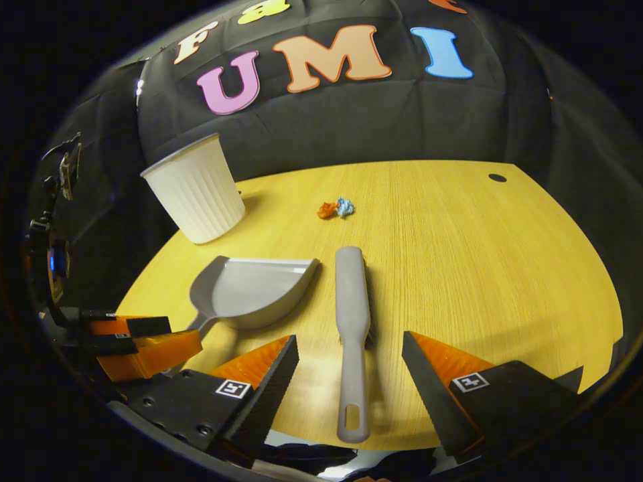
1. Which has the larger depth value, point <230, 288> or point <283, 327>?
point <230, 288>
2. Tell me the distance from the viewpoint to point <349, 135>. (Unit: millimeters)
roughly 660 millimeters
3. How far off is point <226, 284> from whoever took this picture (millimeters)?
roughly 345 millimeters
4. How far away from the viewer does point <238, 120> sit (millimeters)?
roughly 660 millimeters
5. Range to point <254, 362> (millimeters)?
roughly 106 millimeters
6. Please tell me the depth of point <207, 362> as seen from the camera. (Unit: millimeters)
roughly 226 millimeters
